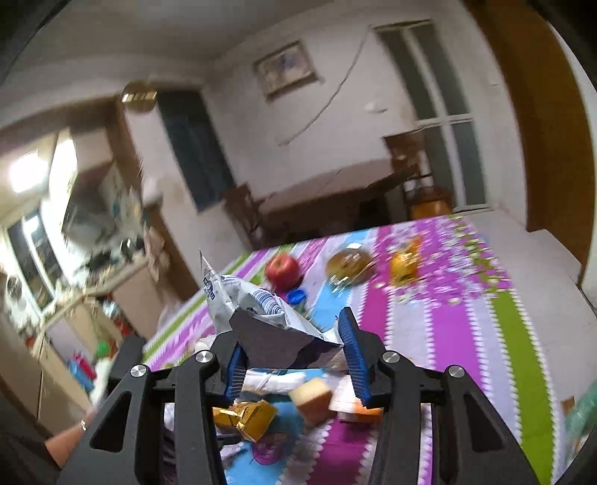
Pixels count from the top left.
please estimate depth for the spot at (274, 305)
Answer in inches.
About 4.5 inches from the camera.
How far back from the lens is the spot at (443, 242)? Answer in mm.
About 426 millimetres.
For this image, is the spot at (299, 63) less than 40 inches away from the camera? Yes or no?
No
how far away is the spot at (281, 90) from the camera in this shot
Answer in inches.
The camera is 77.9 inches from the spot at (281, 90).
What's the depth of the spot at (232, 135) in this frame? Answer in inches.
Approximately 94.4 inches.
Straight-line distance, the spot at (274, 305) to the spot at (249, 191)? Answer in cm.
233.8 centimetres or so.
